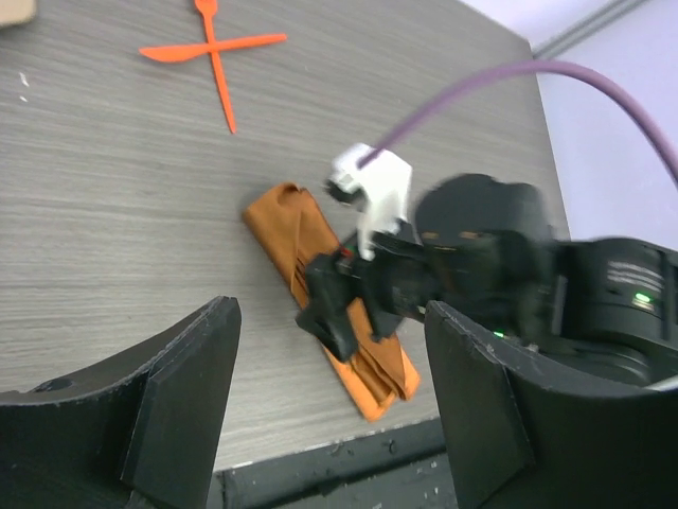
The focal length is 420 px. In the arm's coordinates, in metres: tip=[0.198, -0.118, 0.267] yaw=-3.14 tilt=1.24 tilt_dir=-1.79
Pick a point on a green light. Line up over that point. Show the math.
Green light: at (639, 298)
Going straight down, the gripper lands at: (168, 351)
Error right in the picture ≈ 0.177 m
Error up in the picture ≈ 0.018 m
Picture right, in the arm's axes = (cos(yaw), sin(yaw)) = (cos(-3.14), sin(-3.14)) = (-1.000, -0.002)
Picture up, in the arm's axes = (-sin(yaw), cos(yaw)) = (0.002, -1.000)
Move = error right * picture right + error up * picture up = 0.177 * (-1.000, -0.002) + 0.018 * (0.002, -1.000) = (-0.177, -0.018) m
Goal = tip + move = (0.198, -0.118) + (-0.177, -0.018) = (0.021, -0.136) m
Length of the move = sqrt((-0.177)^2 + (-0.018)^2) = 0.178 m
Already lined up (within 0.02 m)? 0.178 >= 0.02, so no
